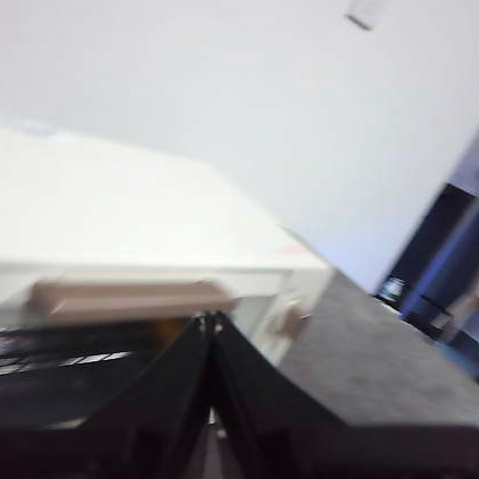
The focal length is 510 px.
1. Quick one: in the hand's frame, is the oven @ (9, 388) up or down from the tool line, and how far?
Down 0.199 meters.
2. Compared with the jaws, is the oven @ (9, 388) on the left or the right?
Left.
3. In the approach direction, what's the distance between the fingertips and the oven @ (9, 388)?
0.239 meters.
